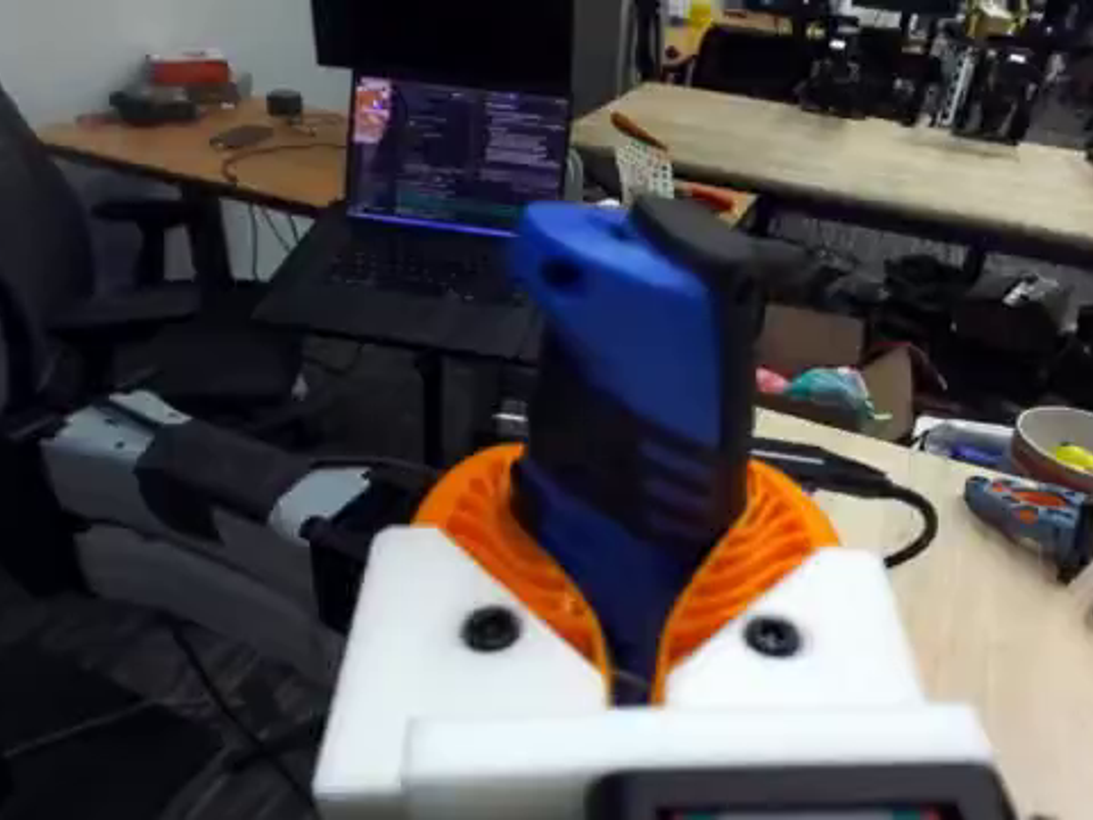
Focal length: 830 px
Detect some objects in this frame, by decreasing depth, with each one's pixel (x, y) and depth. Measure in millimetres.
1. black office chair: [729, 60]; 3780 mm
2. red box: [185, 67]; 1983 mm
3. cardboard box: [793, 340]; 1182 mm
4. black laptop: [440, 178]; 1131 mm

